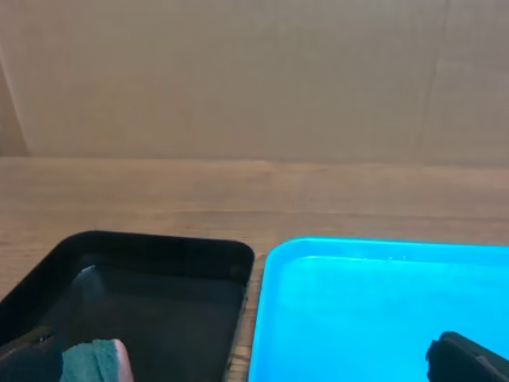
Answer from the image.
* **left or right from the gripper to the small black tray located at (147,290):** left
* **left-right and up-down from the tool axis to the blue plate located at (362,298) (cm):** right by 10.1 / down by 14.3
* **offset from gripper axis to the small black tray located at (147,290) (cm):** left by 9.3 / down by 14.9
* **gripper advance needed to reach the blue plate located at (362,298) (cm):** 19.9
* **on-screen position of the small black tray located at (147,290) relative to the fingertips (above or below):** above
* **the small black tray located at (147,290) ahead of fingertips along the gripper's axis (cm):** 21.8
